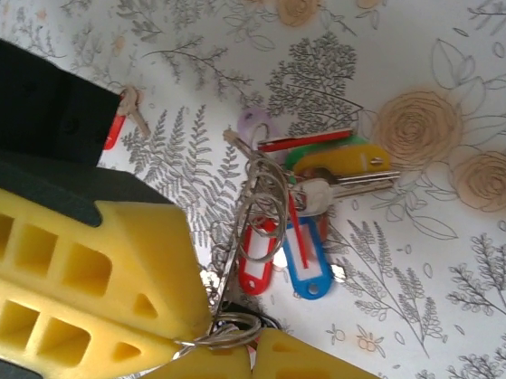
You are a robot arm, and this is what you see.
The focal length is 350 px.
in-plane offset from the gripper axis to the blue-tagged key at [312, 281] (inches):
right 1; down 2
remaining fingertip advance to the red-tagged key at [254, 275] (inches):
4
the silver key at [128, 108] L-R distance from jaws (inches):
left 4
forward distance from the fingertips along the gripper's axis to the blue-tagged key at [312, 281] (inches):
4
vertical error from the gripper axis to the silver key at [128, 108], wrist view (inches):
up 1
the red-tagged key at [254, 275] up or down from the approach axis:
down
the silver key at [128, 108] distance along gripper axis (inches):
9
